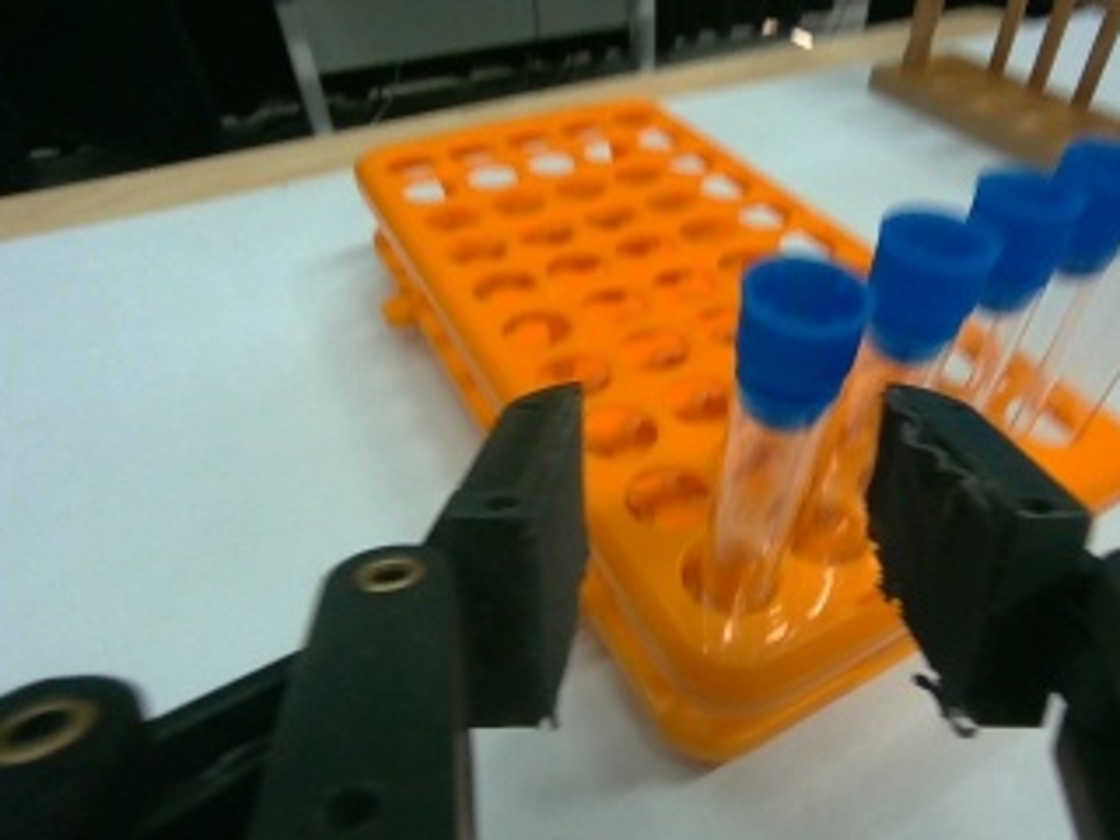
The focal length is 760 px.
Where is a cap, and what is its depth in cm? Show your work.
Position in the image: (1023, 204)
Edges: (987, 305), (1039, 175)
Size in the image = √((1039 − 987)² + (305 − 175)²) = 140 px
True size ≈ 2.1 cm
Depth = focal length × true size ÷ size in the image = 760 × 2.1 ÷ 140 = 11.4 cm
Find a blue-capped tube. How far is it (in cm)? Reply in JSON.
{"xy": [806, 306], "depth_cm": 9.7}
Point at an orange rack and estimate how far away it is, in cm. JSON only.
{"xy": [575, 222], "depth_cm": 24.2}
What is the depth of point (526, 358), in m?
0.191
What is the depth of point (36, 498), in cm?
21.9
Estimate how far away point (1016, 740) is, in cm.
17.2
